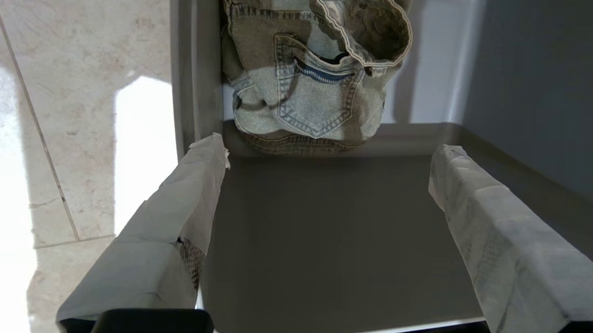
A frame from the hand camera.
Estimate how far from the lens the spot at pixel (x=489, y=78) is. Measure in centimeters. 41.6 cm
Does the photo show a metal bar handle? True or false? False
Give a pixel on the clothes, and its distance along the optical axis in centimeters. (x=316, y=80), 34.0 cm
